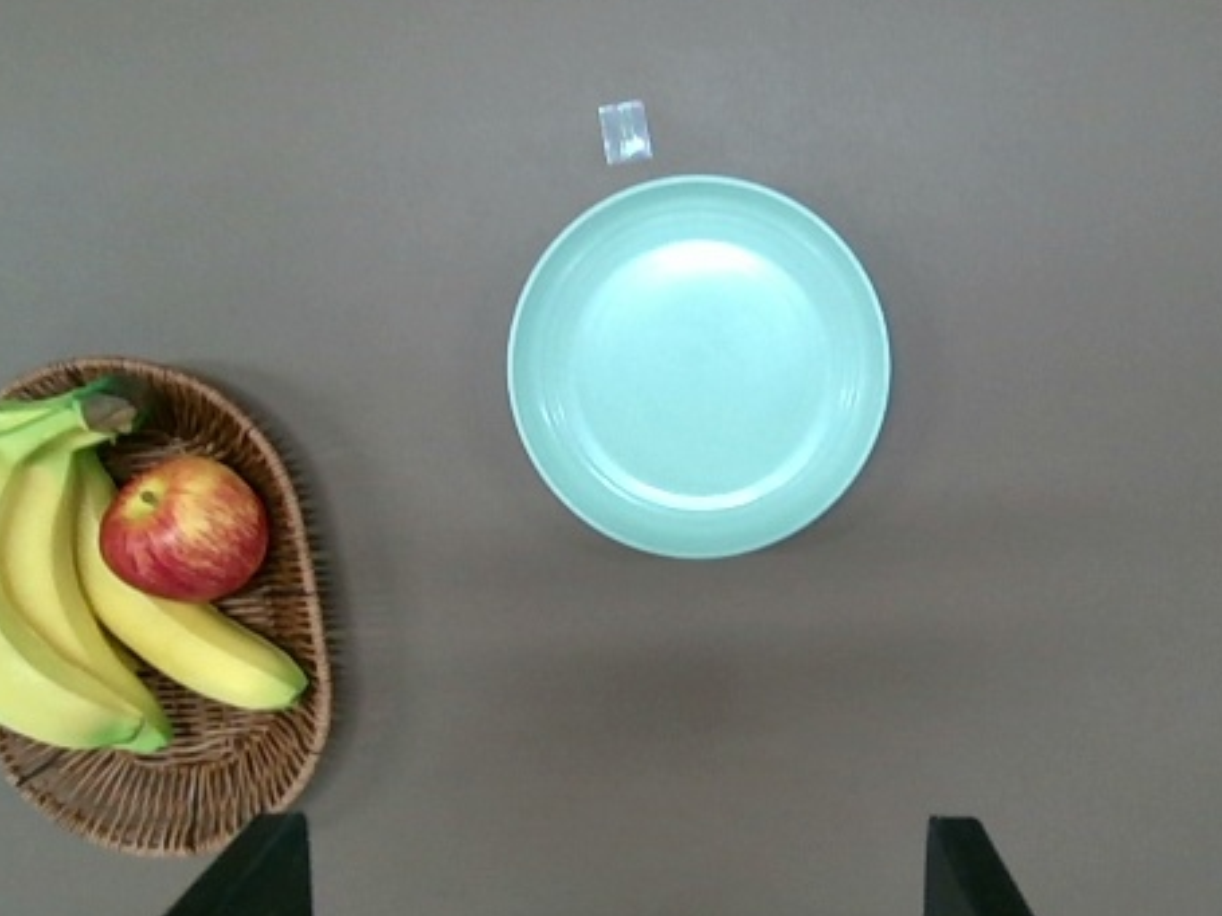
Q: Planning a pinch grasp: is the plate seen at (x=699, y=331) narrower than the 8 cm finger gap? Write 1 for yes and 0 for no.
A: 0
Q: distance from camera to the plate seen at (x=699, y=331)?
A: 55.6 cm
